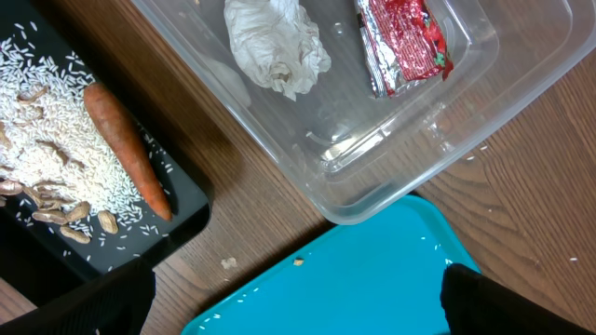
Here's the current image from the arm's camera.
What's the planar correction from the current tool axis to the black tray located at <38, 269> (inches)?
The gripper should go 9.4 in to the left and 5.2 in down.
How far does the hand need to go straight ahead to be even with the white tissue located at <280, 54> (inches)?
6.0 in in the pointing direction.
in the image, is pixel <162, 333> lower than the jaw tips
Yes.
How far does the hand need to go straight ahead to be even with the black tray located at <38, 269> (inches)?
5.3 in in the pointing direction.
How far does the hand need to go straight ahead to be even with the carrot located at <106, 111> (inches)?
6.1 in in the pointing direction.
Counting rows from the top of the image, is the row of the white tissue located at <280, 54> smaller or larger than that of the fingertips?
The row number is smaller for the white tissue located at <280, 54>.
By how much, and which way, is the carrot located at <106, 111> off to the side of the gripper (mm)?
My estimate is 148 mm to the left.
